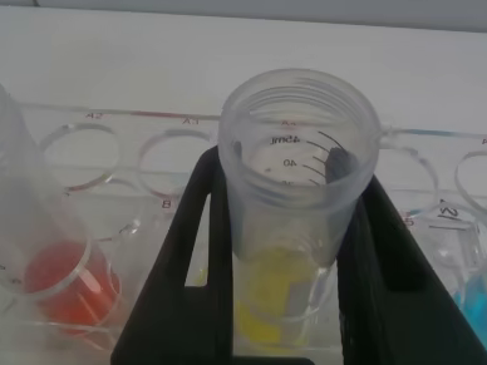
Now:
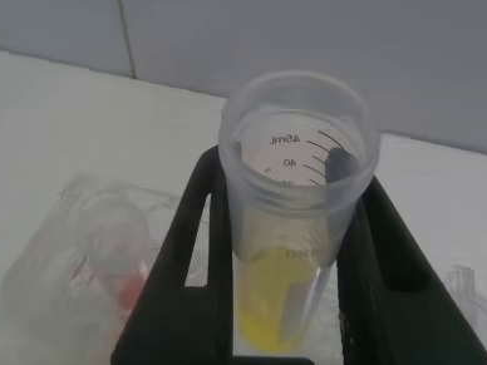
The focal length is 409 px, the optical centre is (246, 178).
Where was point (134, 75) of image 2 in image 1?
[36, 3]
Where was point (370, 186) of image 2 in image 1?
on the gripper
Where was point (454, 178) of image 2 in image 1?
[464, 64]
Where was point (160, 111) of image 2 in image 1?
[76, 41]
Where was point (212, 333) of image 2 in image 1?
on the gripper
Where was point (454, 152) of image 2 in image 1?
[456, 36]
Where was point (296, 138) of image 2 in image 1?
moved
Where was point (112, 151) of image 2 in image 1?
[17, 98]
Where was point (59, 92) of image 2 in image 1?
out of view
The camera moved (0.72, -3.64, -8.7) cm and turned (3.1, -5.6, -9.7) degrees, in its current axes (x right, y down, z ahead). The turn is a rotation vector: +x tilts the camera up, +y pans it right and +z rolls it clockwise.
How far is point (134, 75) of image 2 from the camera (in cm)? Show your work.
Match in image 1: (36, 3)
Lens distortion: small
Without the rotation = (36, 3) rotated by (-3.1, 5.6, 9.7) degrees = (116, 8)
Shift in y = 8 - 75 = -67 px
Pixels from centre = 8 - 178 = -170 px
Depth = (focal length * move down - pixels from centre * move ahead) / shift = (409 * (-3.64) - (-170) * (-8.7)) / (-67) = (-1488.76 - 1479) / (-67) = -2967.76 / (-67) = 44.3 cm
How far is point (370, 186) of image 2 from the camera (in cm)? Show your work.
Match in image 1: it moves with the camera, so can't triangulate
Depth ≈ 10.4 cm
